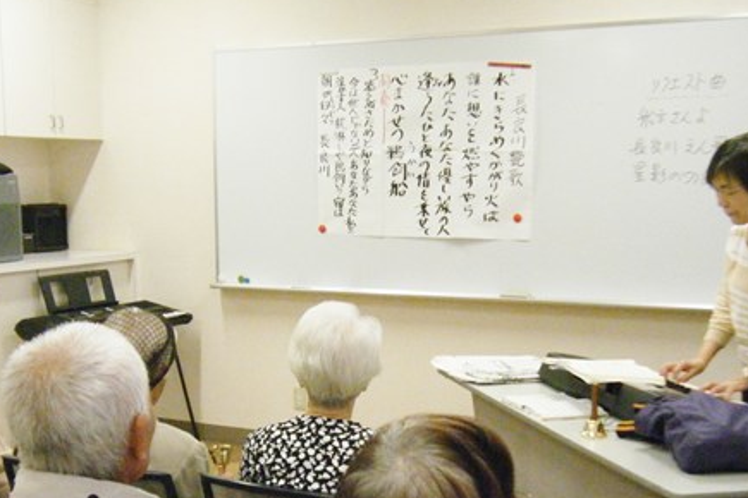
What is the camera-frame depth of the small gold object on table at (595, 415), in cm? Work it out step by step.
Edge pixels: (595, 382), (594, 439)
Actual size across the line of sight ≈ 15.4 cm
Apparent size = √((595 − 594)² + (439 − 382)²) = 57 px
Focal length ≈ 930 px
Depth = focal length × actual size / apparent size = 930 × 15.4 / 57 = 251.3 cm
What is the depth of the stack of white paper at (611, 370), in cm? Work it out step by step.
Edge pixels: (546, 362), (663, 381)
Actual size across the line of sight ≈ 36.1 cm
Apparent size = √((663 − 546)² + (381 − 362)²) = 119 px
Depth = focal length × actual size / apparent size = 930 × 36.1 / 119 = 282.1 cm
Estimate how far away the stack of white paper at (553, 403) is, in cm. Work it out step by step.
Edge pixels: (507, 403), (589, 403)
Actual size across the line of sight ≈ 24.7 cm
Apparent size = 589 − 507 = 82 px
Depth = focal length × actual size / apparent size = 930 × 24.7 / 82 = 280.1 cm
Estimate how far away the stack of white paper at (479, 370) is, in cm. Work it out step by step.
Edge pixels: (431, 364), (541, 364)
Actual size across the line of sight ≈ 38.2 cm
Apparent size = 541 − 431 = 110 px
Depth = focal length × actual size / apparent size = 930 × 38.2 / 110 = 323.0 cm
